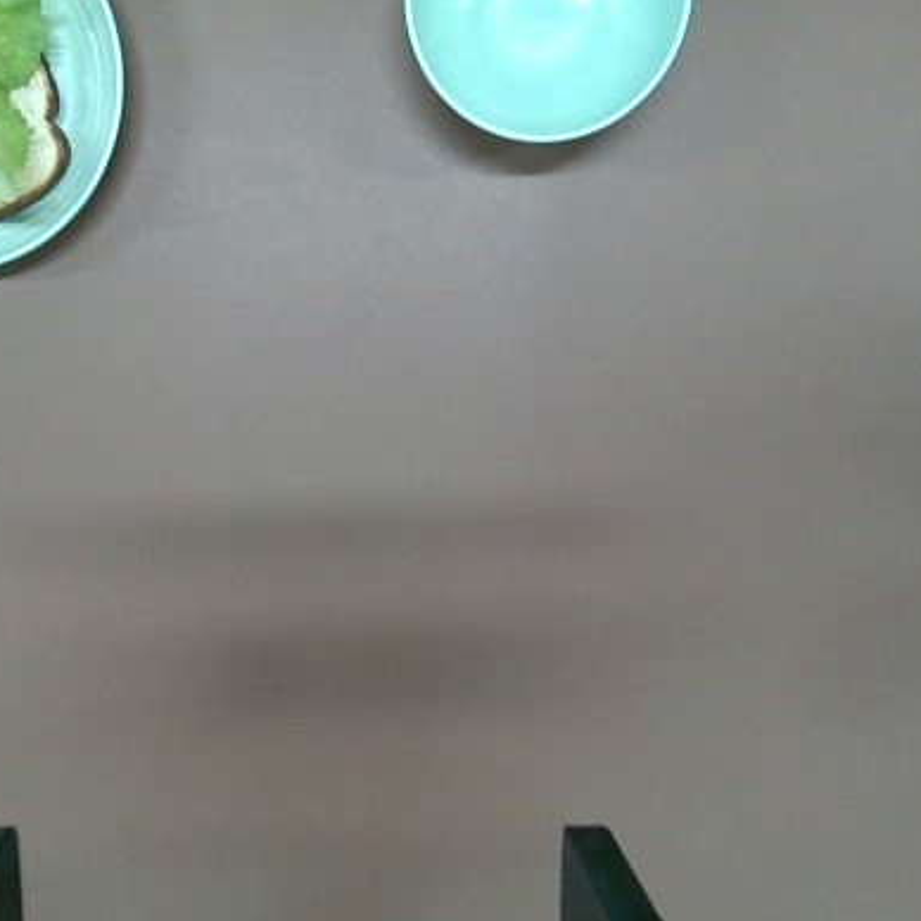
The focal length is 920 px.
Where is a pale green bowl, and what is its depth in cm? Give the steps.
Position in the image: (547, 24)
Edges: (409, 30), (684, 30)
Apparent size = 684 - 409 = 275 px
Real size ≈ 13.1 cm
Distance from the camera = focal length × real size / apparent size = 920 × 13.1 / 275 = 43.8 cm
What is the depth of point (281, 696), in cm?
55.8
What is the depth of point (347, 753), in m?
0.565
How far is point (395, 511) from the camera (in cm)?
53.5
